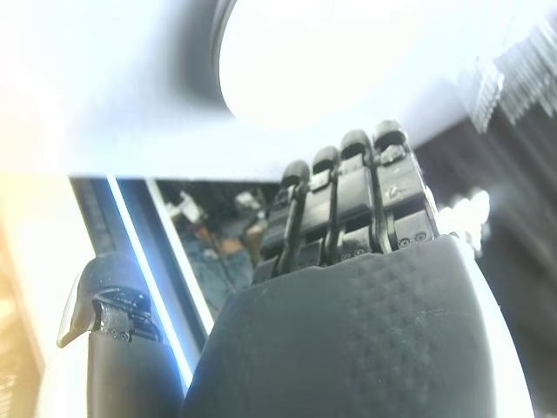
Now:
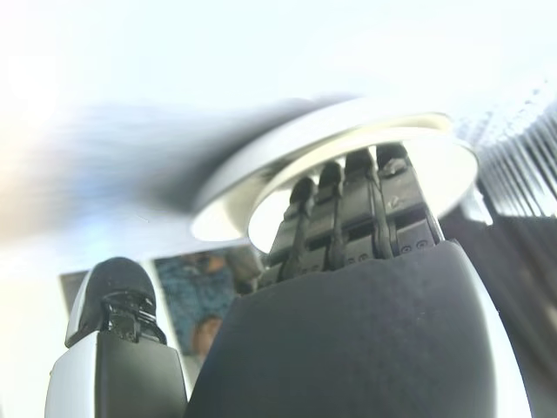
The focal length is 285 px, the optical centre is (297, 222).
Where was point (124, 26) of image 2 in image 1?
out of view
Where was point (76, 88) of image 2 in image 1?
out of view
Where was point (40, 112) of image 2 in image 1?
out of view
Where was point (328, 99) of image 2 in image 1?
out of view
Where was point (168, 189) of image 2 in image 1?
[182, 26]
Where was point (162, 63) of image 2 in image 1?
out of view
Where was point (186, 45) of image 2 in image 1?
out of view
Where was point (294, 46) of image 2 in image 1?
out of view
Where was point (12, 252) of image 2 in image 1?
[46, 103]
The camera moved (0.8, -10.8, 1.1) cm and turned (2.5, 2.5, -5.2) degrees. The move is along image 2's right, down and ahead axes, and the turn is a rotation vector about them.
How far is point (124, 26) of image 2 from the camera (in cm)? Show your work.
Match in image 1: out of view, so can't triangulate
Depth by eye ≈ 7.8 cm
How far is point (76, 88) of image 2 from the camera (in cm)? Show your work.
Match in image 1: out of view, so can't triangulate
Depth by eye ≈ 9.0 cm
